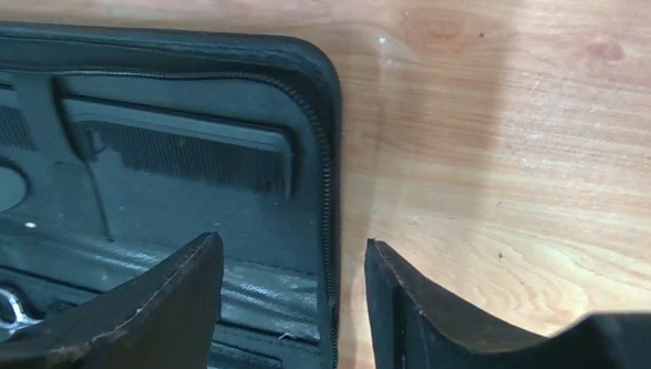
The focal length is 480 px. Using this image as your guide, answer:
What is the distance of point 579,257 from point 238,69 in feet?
0.42

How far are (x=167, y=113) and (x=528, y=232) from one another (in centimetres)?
12.8

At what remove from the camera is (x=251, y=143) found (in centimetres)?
15.8

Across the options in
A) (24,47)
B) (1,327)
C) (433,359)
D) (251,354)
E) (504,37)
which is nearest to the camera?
(433,359)

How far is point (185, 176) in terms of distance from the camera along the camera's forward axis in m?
0.17

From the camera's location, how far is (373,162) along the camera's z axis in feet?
0.55

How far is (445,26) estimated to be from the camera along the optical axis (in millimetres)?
145

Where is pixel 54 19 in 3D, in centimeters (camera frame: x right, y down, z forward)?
(-10.5, -6.4, 18.1)

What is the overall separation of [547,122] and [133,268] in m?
0.17

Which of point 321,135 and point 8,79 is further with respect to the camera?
point 8,79

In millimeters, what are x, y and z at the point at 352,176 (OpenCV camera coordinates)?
(10, -3, 170)

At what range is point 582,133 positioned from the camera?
0.14m

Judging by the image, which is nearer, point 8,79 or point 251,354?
point 8,79

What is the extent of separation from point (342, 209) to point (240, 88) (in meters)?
0.06

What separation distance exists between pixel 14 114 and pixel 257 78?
0.340 feet

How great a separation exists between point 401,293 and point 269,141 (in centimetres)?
7.8

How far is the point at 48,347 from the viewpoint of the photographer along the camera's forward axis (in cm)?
5.9

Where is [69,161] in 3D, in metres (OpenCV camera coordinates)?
(-0.101, -0.009, 0.184)

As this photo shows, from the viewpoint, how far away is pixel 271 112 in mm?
152

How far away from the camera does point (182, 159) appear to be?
6.67 inches

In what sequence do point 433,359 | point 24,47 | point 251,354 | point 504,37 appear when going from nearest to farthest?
point 433,359 < point 504,37 < point 24,47 < point 251,354

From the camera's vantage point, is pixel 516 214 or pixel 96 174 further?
pixel 96 174

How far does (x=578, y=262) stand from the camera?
0.16 m
